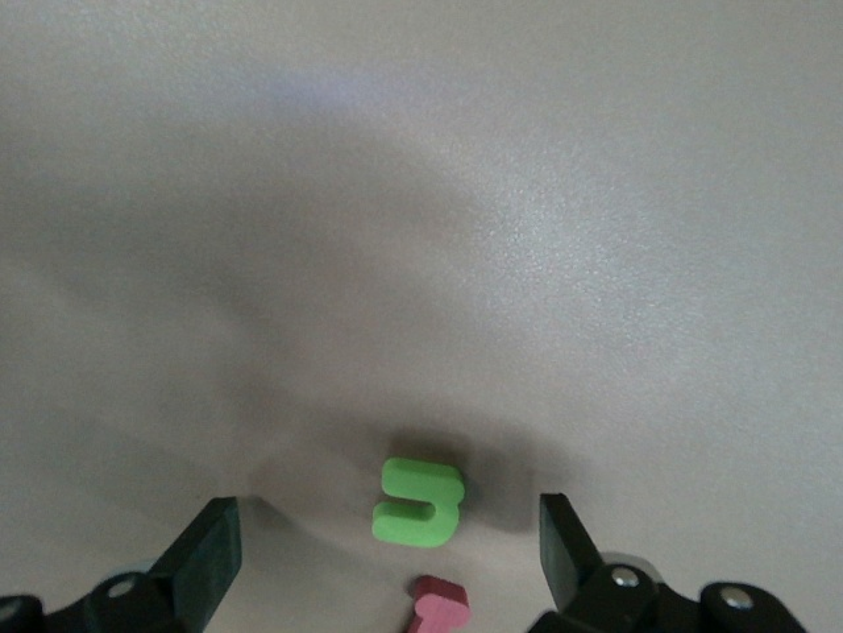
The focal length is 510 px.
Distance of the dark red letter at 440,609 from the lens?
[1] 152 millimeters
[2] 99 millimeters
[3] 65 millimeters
1
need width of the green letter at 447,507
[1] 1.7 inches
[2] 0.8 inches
2
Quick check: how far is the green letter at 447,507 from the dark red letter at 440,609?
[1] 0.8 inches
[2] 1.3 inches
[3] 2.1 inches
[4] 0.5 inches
2
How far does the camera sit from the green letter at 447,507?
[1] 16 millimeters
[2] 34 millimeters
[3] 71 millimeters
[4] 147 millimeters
4
